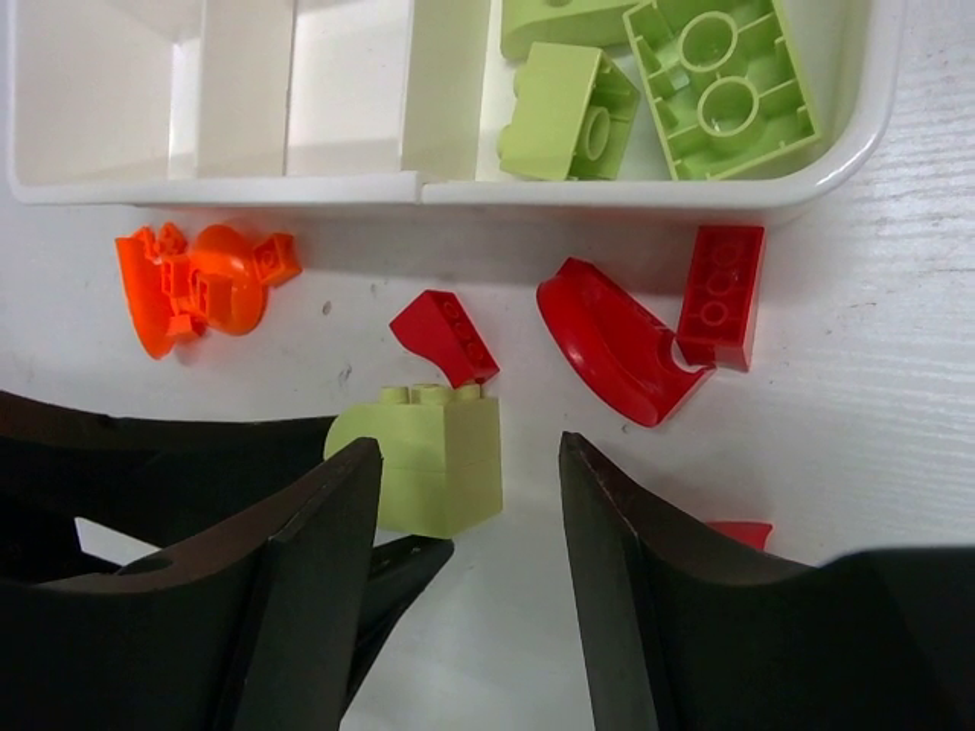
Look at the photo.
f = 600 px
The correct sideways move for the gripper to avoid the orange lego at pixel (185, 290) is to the right.
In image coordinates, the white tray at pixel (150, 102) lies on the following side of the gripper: left.
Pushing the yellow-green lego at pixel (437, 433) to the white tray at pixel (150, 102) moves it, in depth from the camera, farther
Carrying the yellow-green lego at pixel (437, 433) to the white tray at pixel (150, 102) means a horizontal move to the left in the frame.
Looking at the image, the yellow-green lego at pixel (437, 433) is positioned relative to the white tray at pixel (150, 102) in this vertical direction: down.
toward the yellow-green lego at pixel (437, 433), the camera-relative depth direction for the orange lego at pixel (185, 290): closer
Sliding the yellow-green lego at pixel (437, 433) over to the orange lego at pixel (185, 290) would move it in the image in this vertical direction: up.
